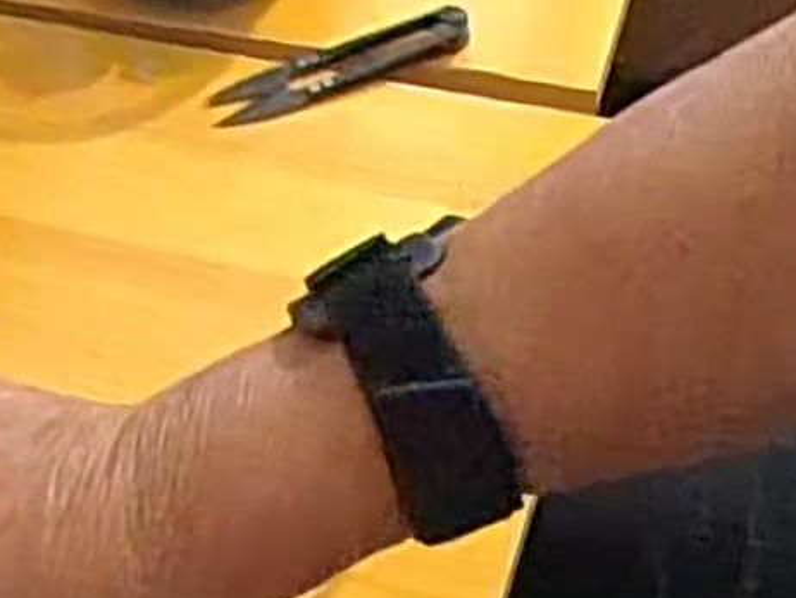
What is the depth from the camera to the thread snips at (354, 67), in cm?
52.1
